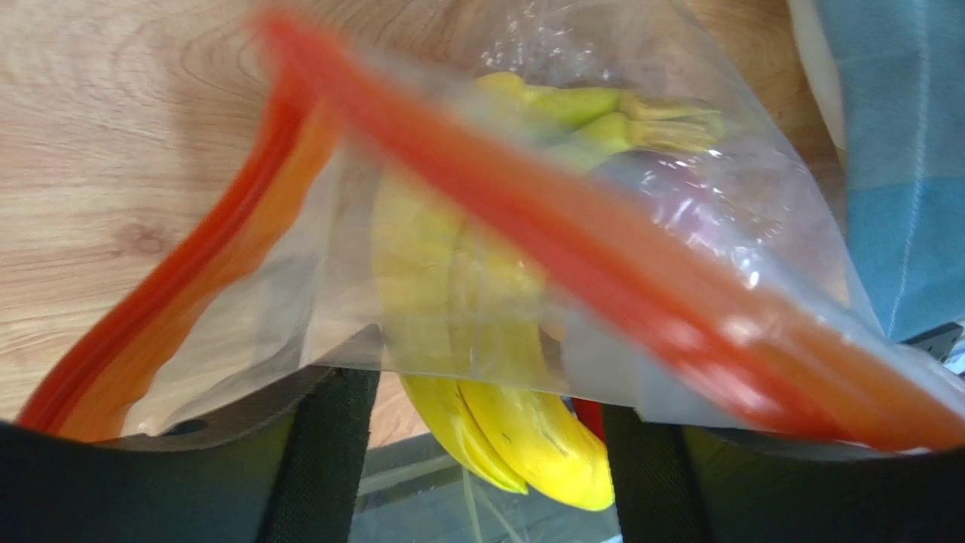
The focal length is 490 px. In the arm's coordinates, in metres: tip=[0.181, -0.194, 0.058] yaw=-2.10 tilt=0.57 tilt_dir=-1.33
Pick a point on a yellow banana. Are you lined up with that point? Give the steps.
Yellow banana: at (533, 435)
Where the gripper would land: (430, 265)
Error right in the image ≈ 0.007 m
Error up in the image ≈ -0.025 m
Image right, in the arm's axes = (cos(yaw), sin(yaw)) = (cos(-2.10), sin(-2.10)) = (-0.505, -0.863)
Image up, in the arm's axes = (-sin(yaw), cos(yaw)) = (0.863, -0.505)
Move = error right * image right + error up * image up = 0.007 * (-0.505, -0.863) + (-0.025) * (0.863, -0.505) = (-0.025, 0.007) m
Target = tip + move = (0.181, -0.194) + (-0.025, 0.007) = (0.156, -0.187) m
Distance to move = sqrt((-0.025)^2 + 0.007^2) = 0.026 m
Lined up (within 0.02 m)? 0.026 >= 0.02, so no
